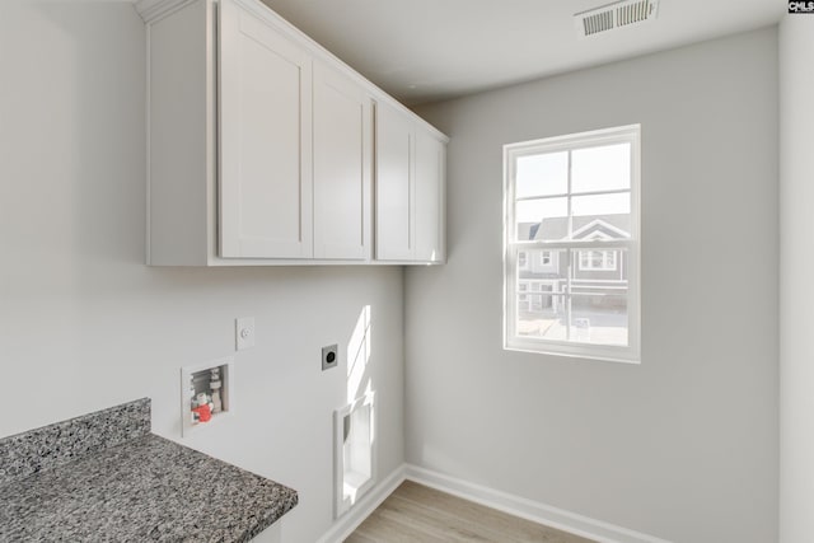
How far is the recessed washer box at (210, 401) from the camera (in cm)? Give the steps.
Edges: (233, 357), (182, 436)
Real span ≈ 36.1 cm
Apparent span = √((233 - 182)² + (436 - 357)²) = 94 px
Focal length ≈ 410 px
Depth = focal length × real span / apparent span = 410 × 36.1 / 94 = 157.5 cm
